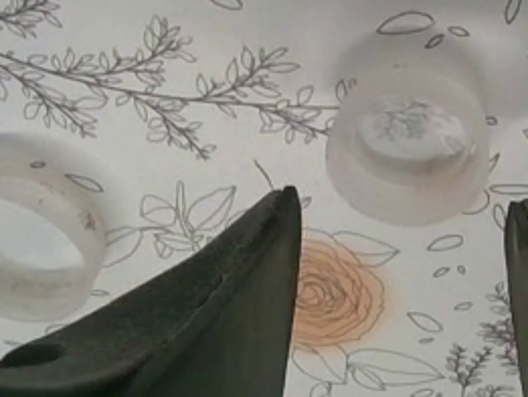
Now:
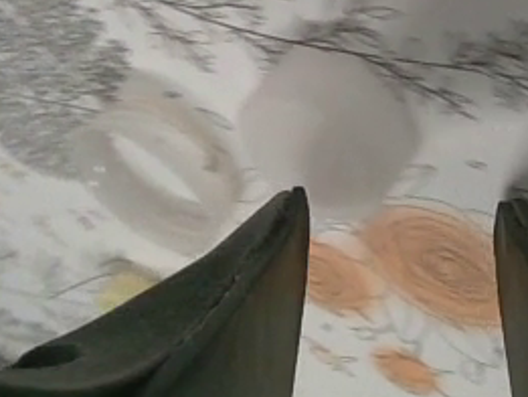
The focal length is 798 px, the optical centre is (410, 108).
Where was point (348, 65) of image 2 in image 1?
[242, 116]
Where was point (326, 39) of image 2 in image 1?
[225, 94]
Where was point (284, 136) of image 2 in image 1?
[161, 191]
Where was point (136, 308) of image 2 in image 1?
on the gripper
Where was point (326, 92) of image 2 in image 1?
[215, 142]
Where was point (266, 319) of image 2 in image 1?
on the gripper
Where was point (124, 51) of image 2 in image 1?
out of view
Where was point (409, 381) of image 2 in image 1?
out of view
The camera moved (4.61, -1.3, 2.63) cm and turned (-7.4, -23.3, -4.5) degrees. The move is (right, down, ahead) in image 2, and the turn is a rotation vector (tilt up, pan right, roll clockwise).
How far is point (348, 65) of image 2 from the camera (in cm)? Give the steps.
Same point in image 1: (242, 116)
Lens distortion: small
Corrected for the turn = (242, 116) rotated by (7.4, 23.3, 4.5) degrees = (575, 11)
Shift in x = 575 − 348 = 227 px
Pixels from centre = 575 − 410 = 165 px
Depth = (focal length × move right − pixels from centre × move ahead) / shift = (798 × 4.61 − 165 × 2.63) / 227 = (3678.78 − 433.95) / 227 = 3244.83 / 227 = 14.3 cm
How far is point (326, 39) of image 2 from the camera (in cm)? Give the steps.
Same point in image 1: (225, 94)
Lens distortion: small
Corrected for the turn = (225, 94) rotated by (7.4, 23.3, 4.5) degrees = (560, -12)
Shift in x = 560 − 326 = 234 px
Pixels from centre = 560 − 410 = 150 px
Depth = (focal length × move right − pixels from centre × move ahead) / shift = (798 × 4.61 − 150 × 2.63) / 234 = (3678.78 − 394.5) / 234 = 3284.28 / 234 = 14.0 cm
